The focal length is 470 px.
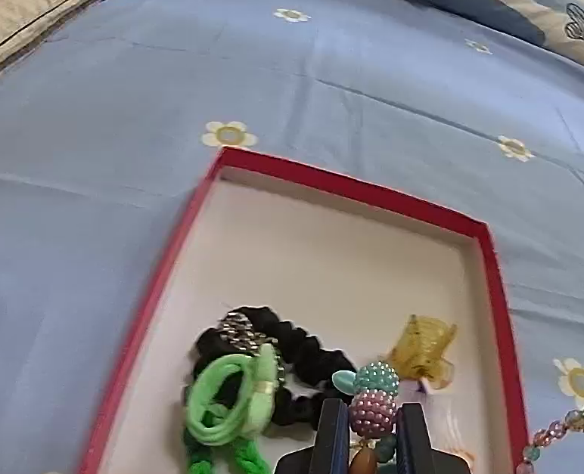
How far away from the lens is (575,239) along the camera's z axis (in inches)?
15.51

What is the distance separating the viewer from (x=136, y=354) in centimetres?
22.3

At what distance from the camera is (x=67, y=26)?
490mm

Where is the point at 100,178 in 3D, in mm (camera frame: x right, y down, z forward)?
(-142, -46, 324)

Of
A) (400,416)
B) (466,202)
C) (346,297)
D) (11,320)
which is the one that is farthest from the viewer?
(466,202)

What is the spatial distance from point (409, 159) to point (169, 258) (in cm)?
25.2

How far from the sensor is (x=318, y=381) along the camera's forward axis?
0.24 meters

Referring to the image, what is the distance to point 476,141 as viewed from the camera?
1.550 ft

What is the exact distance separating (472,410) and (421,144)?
0.28 m

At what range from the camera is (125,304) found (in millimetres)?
255

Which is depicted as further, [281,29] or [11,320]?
[281,29]

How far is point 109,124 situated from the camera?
0.37 m

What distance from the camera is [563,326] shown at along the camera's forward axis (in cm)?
31.2

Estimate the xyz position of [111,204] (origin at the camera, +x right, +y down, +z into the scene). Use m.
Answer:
(-0.126, -0.025, 0.308)

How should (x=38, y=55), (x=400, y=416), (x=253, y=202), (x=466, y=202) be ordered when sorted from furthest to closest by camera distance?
(x=38, y=55)
(x=466, y=202)
(x=253, y=202)
(x=400, y=416)

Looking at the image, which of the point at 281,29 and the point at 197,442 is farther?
the point at 281,29

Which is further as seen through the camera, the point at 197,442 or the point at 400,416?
the point at 197,442

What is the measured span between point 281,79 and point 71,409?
14.71 inches

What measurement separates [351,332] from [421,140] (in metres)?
0.25

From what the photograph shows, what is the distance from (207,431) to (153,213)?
0.546 ft

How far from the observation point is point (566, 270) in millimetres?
360

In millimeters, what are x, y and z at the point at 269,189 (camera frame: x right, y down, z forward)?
(-17, -36, 347)

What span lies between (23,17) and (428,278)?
51.9 centimetres
